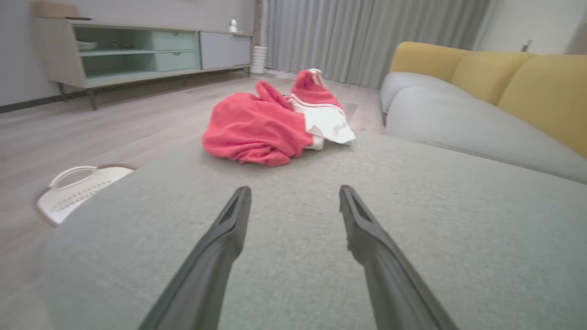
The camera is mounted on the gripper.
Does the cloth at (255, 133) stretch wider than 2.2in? Yes
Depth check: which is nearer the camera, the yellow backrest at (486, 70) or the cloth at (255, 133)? The cloth
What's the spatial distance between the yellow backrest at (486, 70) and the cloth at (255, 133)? 208.8cm
